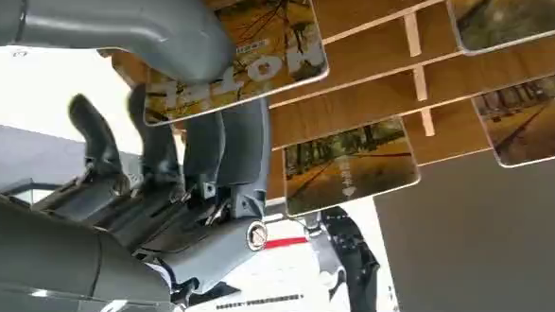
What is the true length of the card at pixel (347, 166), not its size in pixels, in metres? That's around 0.05 m.
